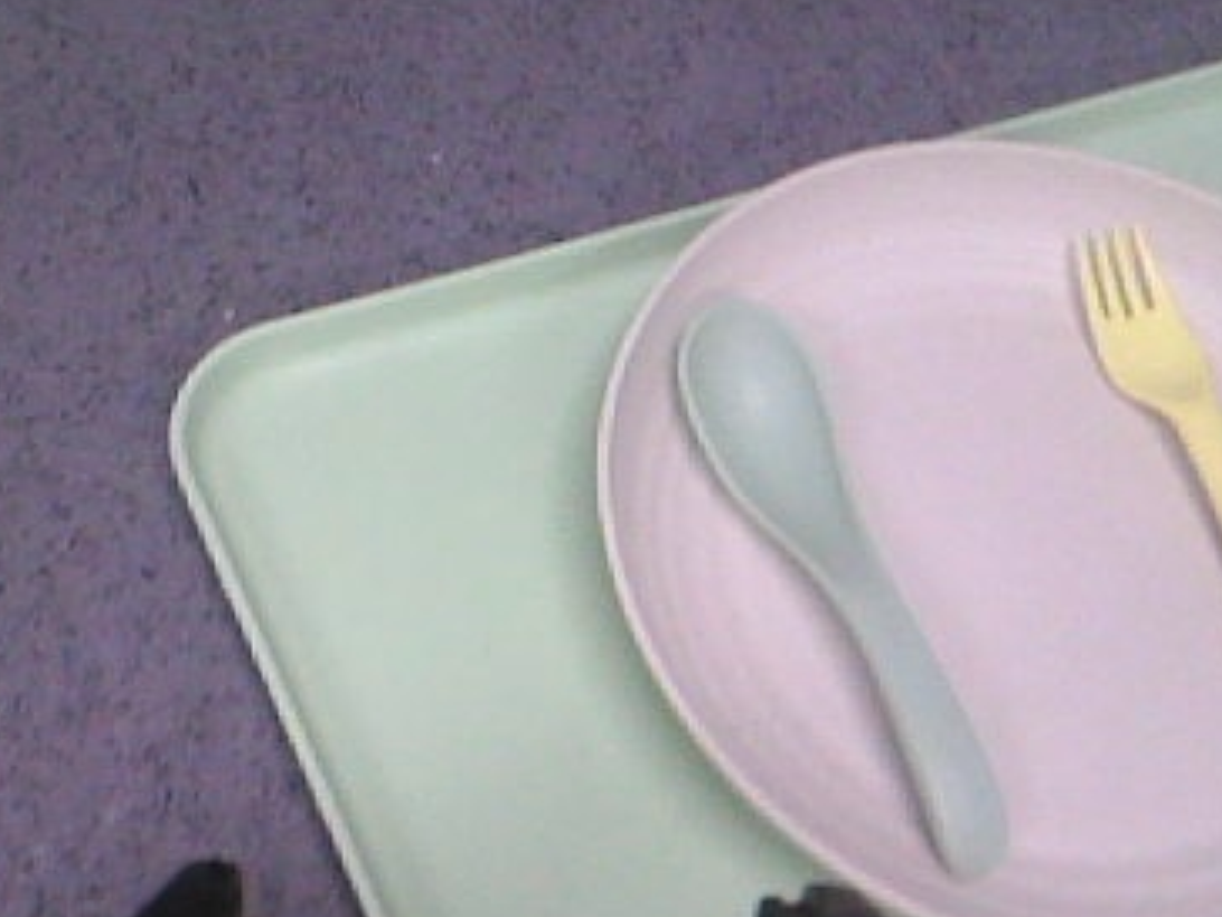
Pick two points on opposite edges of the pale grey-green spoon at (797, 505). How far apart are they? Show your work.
Actual span ≈ 14.6 cm
Edges: (709, 304), (963, 878)
Span in pixels = √((963 - 709)² + (878 - 304)²) = 628 px
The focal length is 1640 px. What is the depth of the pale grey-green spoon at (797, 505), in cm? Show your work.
Depth = focal length × actual span / span in pixels = 1640 × 14.6 / 628 = 38.1 cm
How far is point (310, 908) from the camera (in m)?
0.34
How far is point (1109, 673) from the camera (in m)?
0.39
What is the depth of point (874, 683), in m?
0.38
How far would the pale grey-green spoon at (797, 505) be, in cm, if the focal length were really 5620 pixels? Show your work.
Depth = focal length × actual span / span in pixels = 5620 × 14.6 / 628 = 130.7 cm
